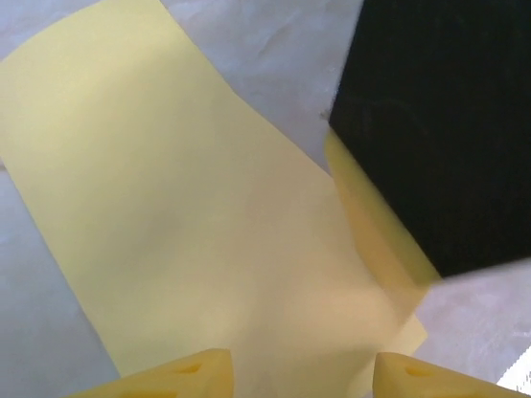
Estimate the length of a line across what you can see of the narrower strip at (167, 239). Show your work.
Actual span ≈ 10.1 cm
Endpoints: (82, 307), (291, 142)
Span in the image = sqrt((291 - 82)^2 + (307 - 142)^2) = 266 px
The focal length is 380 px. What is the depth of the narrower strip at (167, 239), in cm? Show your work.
Distance from the camera = focal length * actual span / span in the image = 380 * 10.1 / 266 = 14.4 cm
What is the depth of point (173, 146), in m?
0.15
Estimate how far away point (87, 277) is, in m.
0.14
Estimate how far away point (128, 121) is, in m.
0.16
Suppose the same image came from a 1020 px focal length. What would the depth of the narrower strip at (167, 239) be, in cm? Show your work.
Distance from the camera = focal length * actual span / span in the image = 1020 * 10.1 / 266 = 38.7 cm
